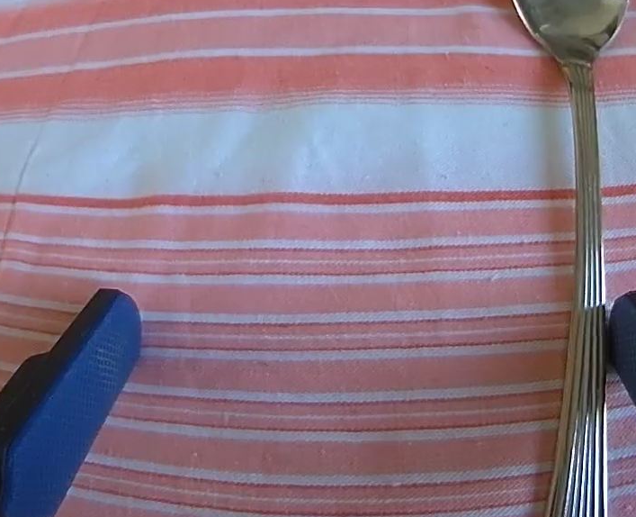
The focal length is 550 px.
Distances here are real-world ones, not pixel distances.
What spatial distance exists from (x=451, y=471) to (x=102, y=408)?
0.217ft

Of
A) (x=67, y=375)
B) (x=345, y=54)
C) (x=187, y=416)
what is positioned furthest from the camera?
(x=345, y=54)

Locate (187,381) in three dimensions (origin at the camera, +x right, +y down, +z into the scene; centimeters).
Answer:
(-2.7, 2.6, 11.2)

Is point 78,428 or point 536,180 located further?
point 536,180

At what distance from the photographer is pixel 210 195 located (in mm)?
129

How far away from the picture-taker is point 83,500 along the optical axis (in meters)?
0.10

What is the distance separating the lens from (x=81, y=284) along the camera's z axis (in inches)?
4.82

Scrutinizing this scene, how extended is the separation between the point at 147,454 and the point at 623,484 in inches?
3.73

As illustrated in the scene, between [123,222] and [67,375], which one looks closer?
[67,375]

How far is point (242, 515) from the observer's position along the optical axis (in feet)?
0.33

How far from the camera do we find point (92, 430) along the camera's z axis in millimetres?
93

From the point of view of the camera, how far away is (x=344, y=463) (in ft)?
0.34

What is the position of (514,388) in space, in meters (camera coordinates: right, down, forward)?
(0.038, 0.028, 0.106)

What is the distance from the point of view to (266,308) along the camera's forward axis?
11.7cm

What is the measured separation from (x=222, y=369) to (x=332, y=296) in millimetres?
28

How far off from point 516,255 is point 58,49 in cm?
14.8

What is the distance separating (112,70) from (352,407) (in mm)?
114

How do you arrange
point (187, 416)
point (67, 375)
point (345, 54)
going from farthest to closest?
1. point (345, 54)
2. point (187, 416)
3. point (67, 375)

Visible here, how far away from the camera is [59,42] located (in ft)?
0.51

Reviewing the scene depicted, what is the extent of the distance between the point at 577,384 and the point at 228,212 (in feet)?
0.28

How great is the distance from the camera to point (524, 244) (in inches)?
4.63

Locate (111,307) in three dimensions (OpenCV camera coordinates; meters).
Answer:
(-0.040, 0.011, 0.104)

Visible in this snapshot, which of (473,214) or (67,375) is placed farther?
(473,214)
